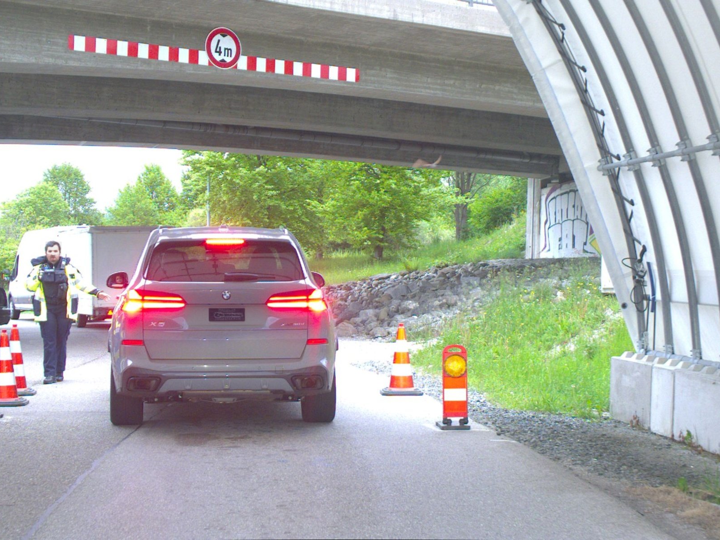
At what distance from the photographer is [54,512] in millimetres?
9125

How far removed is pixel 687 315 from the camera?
14323 millimetres

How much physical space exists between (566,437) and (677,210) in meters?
2.31

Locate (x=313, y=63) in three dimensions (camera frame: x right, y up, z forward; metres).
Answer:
(-0.85, 3.81, 28.57)

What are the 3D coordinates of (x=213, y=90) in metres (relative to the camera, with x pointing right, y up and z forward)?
(-3.15, 3.85, 33.21)

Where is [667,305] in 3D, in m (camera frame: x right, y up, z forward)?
(2.92, -0.34, 14.69)

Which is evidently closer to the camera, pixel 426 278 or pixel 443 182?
pixel 426 278

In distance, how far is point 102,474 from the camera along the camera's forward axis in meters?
10.5

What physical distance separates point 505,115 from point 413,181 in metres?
15.3

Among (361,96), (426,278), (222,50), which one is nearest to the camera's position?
(222,50)

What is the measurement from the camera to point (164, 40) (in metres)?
26.8

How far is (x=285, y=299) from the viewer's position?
1276 cm

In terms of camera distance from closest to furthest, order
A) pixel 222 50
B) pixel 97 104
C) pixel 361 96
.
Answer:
pixel 222 50 < pixel 97 104 < pixel 361 96

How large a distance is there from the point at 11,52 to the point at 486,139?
15.2 metres

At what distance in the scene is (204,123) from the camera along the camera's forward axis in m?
38.3

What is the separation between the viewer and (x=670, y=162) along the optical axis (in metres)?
13.1

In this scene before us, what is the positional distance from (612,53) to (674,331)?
9.35 ft

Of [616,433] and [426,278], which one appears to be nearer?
[616,433]

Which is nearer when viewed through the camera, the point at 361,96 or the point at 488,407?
the point at 488,407

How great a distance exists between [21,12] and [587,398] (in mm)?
13078

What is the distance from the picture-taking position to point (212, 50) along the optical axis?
89.7 ft

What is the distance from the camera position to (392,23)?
27.8m

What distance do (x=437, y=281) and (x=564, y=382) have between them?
22.0 meters
